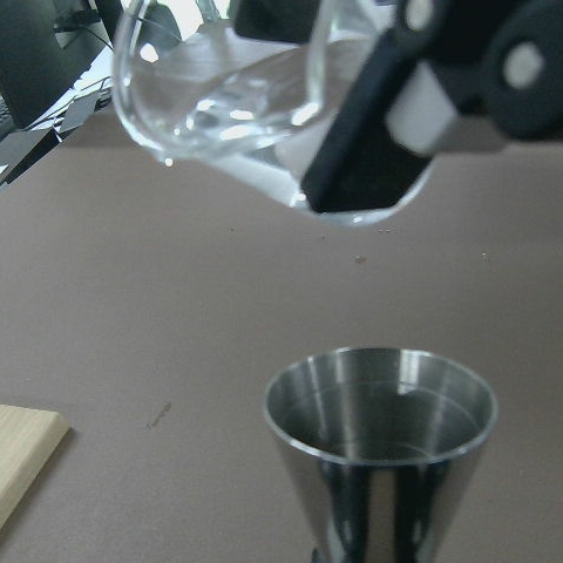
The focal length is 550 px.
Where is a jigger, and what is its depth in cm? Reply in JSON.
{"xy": [381, 428], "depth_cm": 13.6}
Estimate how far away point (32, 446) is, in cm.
34.4
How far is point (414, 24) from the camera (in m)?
0.07
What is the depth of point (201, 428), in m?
0.36
